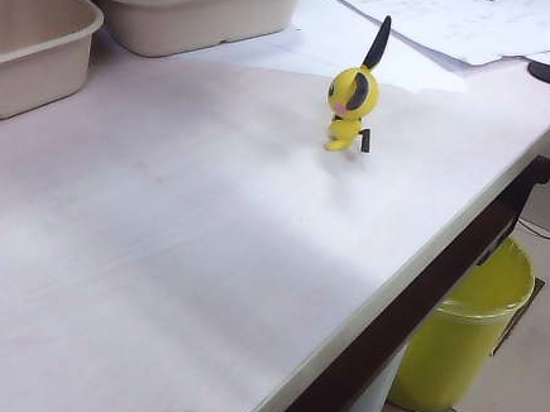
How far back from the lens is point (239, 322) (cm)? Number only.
25.0
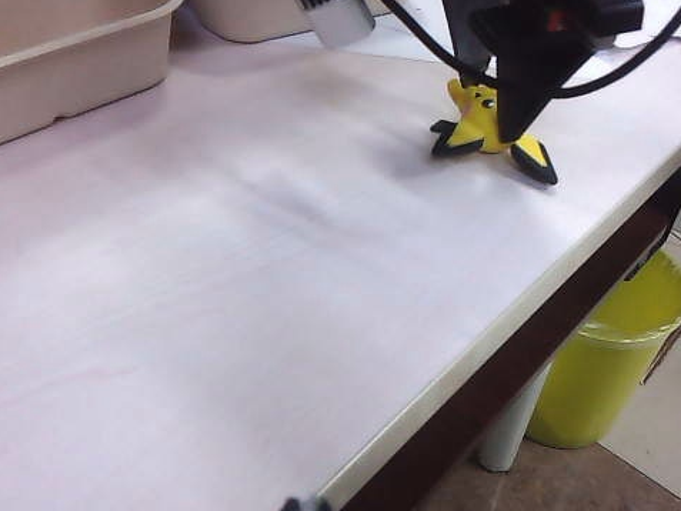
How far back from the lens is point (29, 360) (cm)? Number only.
23.8
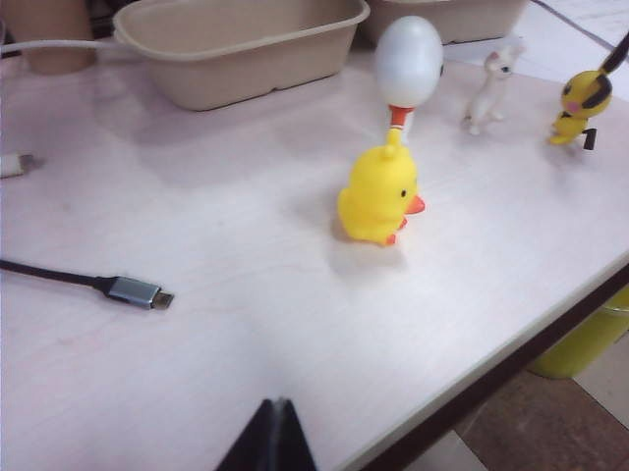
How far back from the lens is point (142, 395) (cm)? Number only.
18.1
